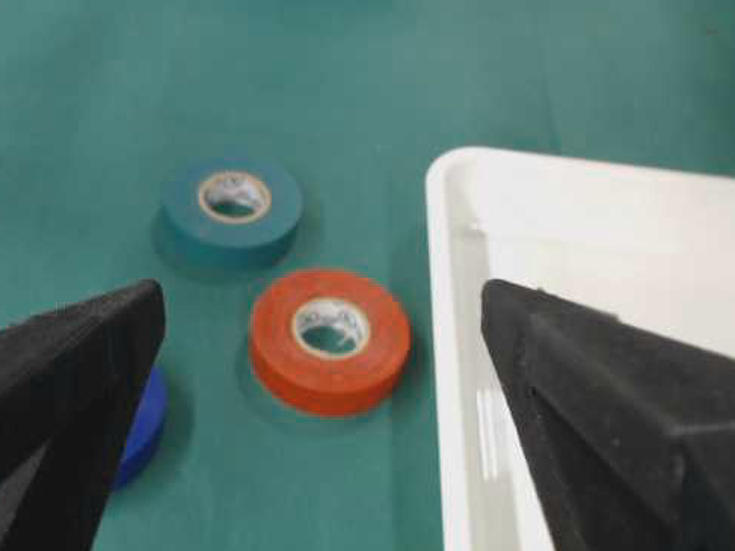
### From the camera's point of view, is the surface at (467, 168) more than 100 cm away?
no

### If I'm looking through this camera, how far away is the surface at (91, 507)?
Roughly 12.5 cm from the viewpoint.

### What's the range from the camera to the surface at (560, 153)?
58.8 cm, roughly.

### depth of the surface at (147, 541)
It's about 37.5 cm away.

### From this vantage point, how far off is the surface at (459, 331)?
Approximately 44.3 cm.

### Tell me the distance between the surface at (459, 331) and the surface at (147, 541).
About 16.3 cm, straight-line.

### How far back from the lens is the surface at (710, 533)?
I'd say 8.3 cm.

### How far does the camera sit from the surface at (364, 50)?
Roughly 62.4 cm.

